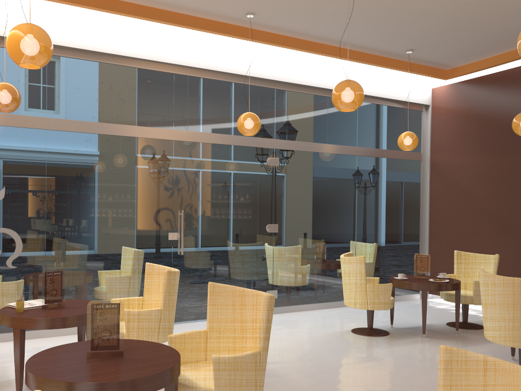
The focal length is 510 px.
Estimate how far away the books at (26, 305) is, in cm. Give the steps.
Edges: (6, 306), (43, 302)
Real size ≈ 33.2 cm
Apparent size = sqrt((43 - 6)^2 + (306 - 302)^2) = 37 px
Distance from the camera = focal length * real size / apparent size = 510 * 33.2 / 37 = 457.6 cm
